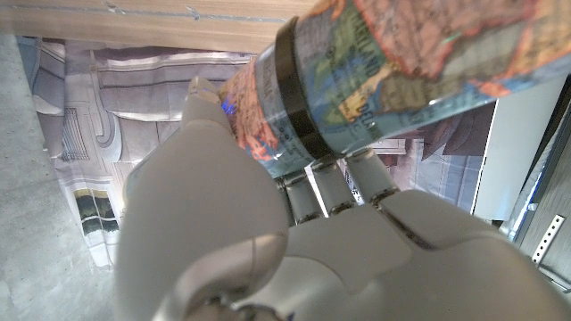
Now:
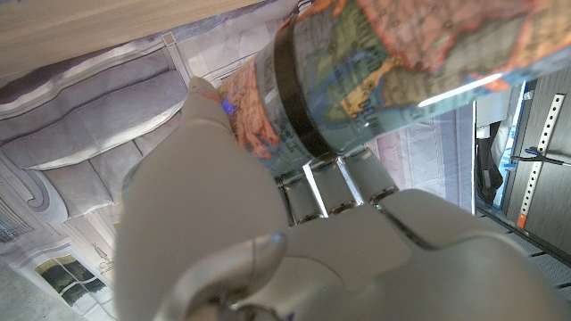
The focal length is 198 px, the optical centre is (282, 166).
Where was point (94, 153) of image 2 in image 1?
[163, 119]
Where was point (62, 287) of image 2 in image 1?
[85, 216]
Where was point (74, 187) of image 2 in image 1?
[135, 138]
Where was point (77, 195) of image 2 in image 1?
[133, 145]
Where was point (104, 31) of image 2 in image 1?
[219, 42]
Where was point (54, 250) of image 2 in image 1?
[95, 182]
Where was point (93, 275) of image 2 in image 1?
[113, 216]
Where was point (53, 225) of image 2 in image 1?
[106, 161]
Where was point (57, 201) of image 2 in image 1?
[117, 144]
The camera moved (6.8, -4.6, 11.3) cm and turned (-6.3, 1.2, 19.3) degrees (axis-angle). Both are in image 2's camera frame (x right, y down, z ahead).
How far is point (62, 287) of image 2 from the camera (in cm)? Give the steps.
In image 1: (85, 216)
Lens distortion: small, but non-square pixels can throw off triangulation
Depth by eye ≈ 75.4 cm
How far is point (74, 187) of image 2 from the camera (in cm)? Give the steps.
In image 1: (135, 138)
Lens distortion: small
With the camera's turn undone = (135, 138) rotated by (6.3, -1.2, -19.3) degrees = (123, 168)
Parallax in x = 123 − 74 = 49 px
Pixels from centre = 123 − 282 = -159 px
Depth = (focal length × move right − pixels from centre × move ahead) ÷ parallax = (198 × 6.8 − (-159) × 11.3) ÷ 49 = (1346.4 − (-1796.7)) ÷ 49 = 3143.1 ÷ 49 = 64.1 cm
